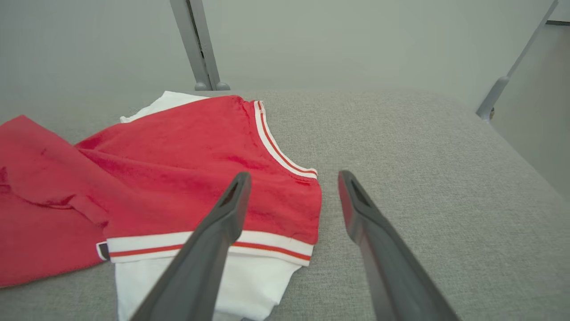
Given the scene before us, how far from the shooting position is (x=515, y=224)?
0.204m

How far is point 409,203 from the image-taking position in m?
0.216

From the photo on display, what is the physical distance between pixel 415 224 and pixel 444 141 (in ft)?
0.492

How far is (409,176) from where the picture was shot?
0.241m

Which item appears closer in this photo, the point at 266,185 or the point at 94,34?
the point at 266,185

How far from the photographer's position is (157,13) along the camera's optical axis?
54.8cm

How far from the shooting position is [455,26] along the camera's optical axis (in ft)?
1.931

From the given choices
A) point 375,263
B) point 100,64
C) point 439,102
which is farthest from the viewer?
point 100,64

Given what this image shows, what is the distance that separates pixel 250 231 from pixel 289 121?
17.9 cm

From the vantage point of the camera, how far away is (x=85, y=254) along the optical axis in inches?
6.79

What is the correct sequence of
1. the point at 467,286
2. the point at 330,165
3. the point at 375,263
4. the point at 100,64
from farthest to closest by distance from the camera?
the point at 100,64 > the point at 330,165 > the point at 467,286 > the point at 375,263

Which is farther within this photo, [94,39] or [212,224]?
[94,39]

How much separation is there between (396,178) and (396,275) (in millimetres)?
200

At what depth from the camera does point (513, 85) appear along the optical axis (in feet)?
2.356

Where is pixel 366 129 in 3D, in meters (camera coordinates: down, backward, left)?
(-0.042, -0.298, -0.112)

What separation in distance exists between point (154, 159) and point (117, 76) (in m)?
0.628

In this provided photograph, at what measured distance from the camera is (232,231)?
84 millimetres

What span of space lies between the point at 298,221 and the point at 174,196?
4.38 inches

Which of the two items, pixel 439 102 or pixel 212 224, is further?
pixel 439 102

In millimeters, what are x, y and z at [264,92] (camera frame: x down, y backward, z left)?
(-120, -392, 36)

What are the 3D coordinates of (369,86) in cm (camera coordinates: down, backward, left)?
(-24.1, -71.2, -27.8)

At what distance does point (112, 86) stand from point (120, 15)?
231 mm

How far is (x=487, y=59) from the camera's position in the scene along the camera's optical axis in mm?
657
